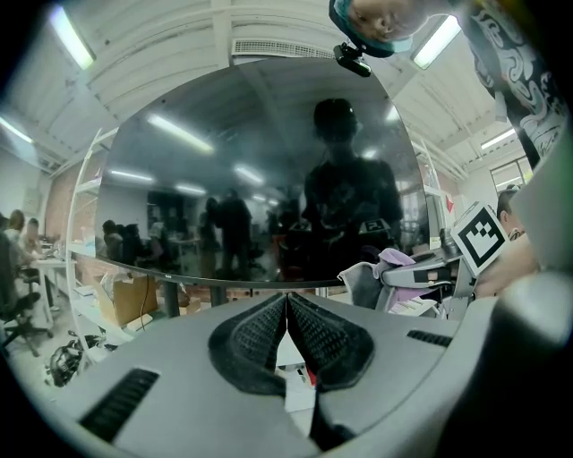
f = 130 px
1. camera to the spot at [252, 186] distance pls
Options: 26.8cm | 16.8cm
26.8cm
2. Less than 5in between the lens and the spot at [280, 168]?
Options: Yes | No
No
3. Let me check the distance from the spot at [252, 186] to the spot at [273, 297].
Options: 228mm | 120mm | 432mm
228mm
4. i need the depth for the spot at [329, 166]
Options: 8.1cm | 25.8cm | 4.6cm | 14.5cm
25.8cm
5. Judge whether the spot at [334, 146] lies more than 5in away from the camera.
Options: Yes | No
Yes
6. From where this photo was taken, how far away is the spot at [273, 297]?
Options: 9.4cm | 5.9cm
9.4cm
